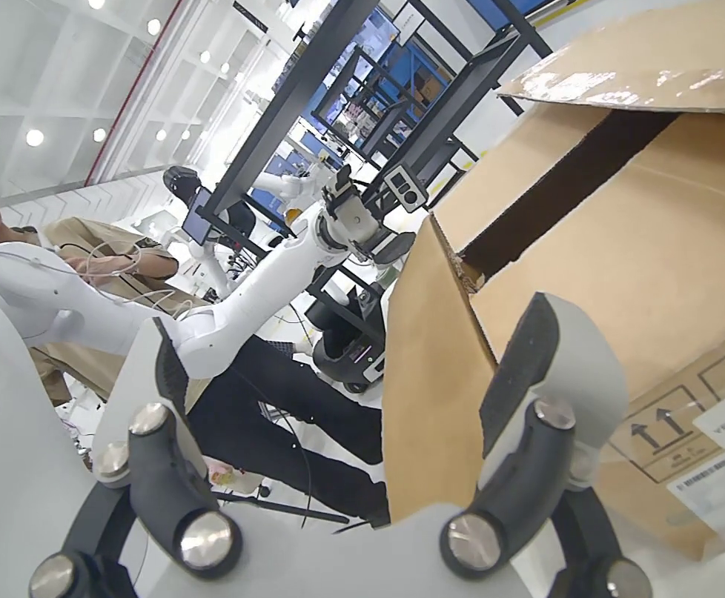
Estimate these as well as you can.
Question: Looking at this photo, what's the depth of the surface at (545,249)? I need it in inches. Number only.
Answer: 7.9

Question: Which is further into the scene, the box seen at (672,261) or the surface at (57,498)?
Answer: surface at (57,498)

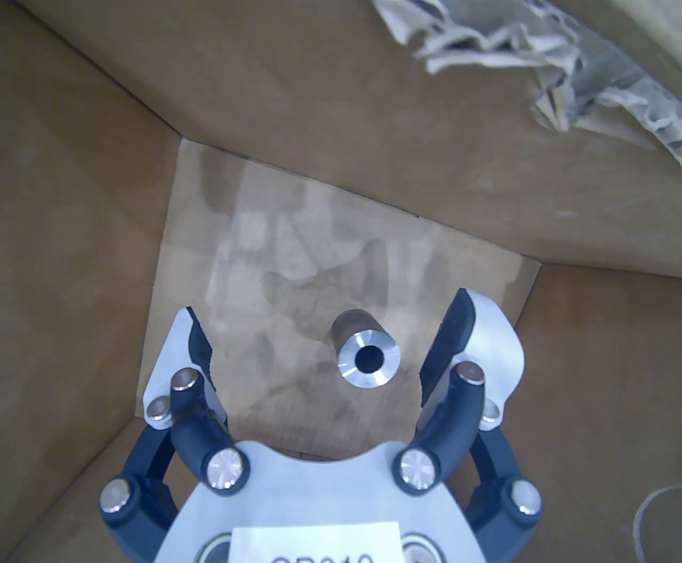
Question: Looking at this photo, what's the depth of the small metal tube seen at (367,359)? I need it in inches. Number only.
Answer: 6.5

Question: Which is further into the scene, the surface at (123,108) or the surface at (402,397)?
Answer: surface at (402,397)

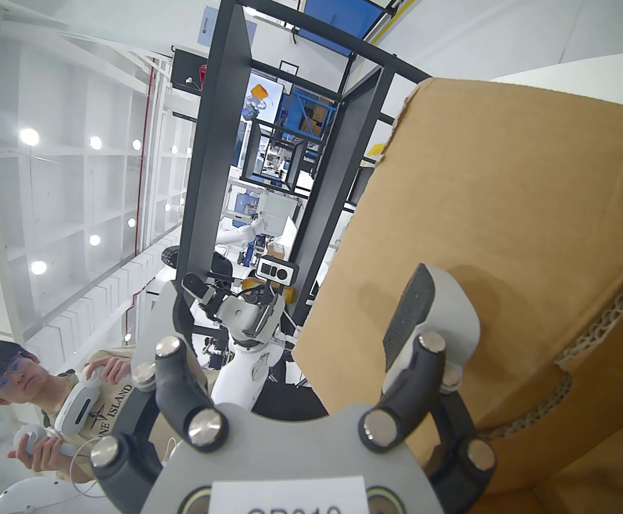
Question: Looking at this photo, what's the depth of the white label seen at (289,496)? I need it in inches. Number only.
Answer: 1.8

Question: Which is further into the scene, the surface at (257,345) or the surface at (84,27)?
Answer: surface at (84,27)

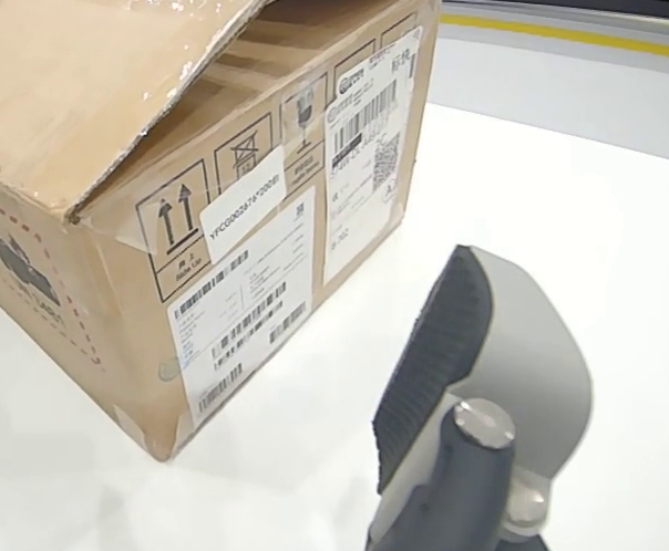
Question: Looking at this photo, what's the depth of the box seen at (120,141)? I need it in inches. Number only.
Answer: 6.1

Question: Which is further into the scene, the surface at (68,69) or the surface at (518,373)?
Answer: surface at (68,69)

